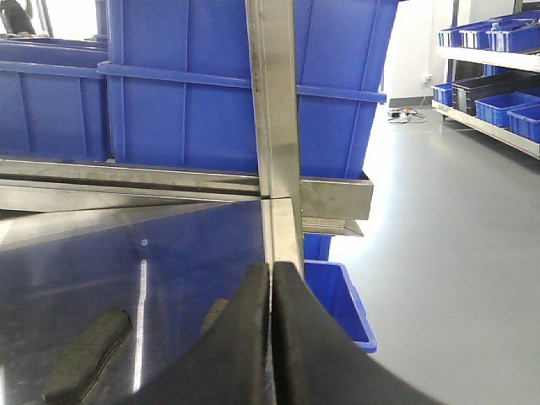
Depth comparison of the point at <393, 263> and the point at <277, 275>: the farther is the point at <393, 263>.
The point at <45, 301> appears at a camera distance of 436 mm.
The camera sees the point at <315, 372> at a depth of 67 mm.
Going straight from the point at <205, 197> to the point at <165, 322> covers 314 mm.
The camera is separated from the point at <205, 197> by 686 mm.
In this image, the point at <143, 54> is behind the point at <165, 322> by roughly 283 mm.
